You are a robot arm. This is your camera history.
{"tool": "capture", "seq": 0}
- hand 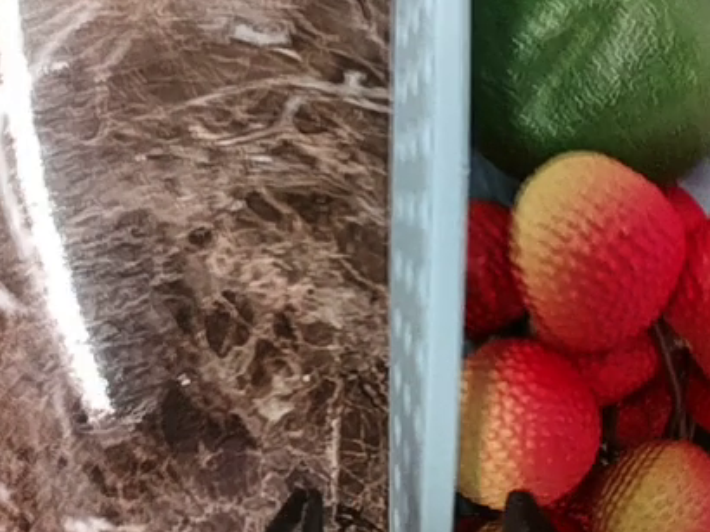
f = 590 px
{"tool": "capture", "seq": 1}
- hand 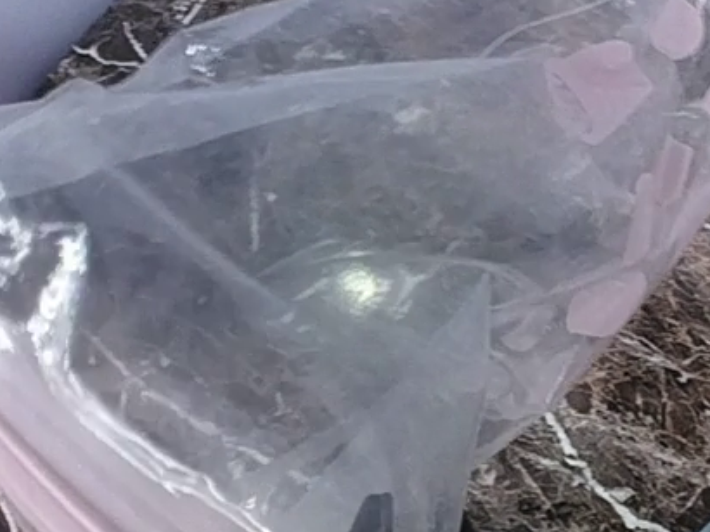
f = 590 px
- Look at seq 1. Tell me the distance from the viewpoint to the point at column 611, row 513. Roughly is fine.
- About 28 cm.
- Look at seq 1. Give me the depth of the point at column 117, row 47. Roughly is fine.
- About 54 cm.
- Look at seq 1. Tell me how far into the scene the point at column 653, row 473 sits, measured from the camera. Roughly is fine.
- About 28 cm.
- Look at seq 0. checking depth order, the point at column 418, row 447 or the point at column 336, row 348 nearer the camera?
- The point at column 418, row 447.
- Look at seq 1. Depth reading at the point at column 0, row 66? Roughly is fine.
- About 56 cm.
